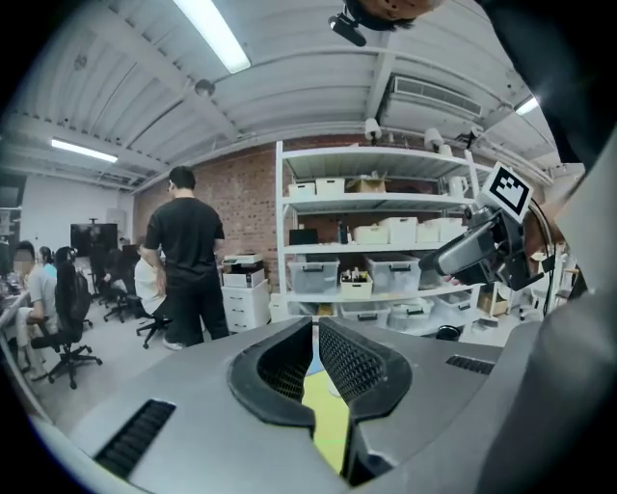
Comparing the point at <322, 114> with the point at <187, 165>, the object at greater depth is the point at <187, 165>.
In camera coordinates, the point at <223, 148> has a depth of 5.9 ft.
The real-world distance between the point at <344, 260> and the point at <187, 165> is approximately 10.2 ft.
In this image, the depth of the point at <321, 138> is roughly 5.8 ft.
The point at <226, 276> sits 4.8 ft from the camera.
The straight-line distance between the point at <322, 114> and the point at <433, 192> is 6.3 ft.
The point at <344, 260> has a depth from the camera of 5.7 ft.
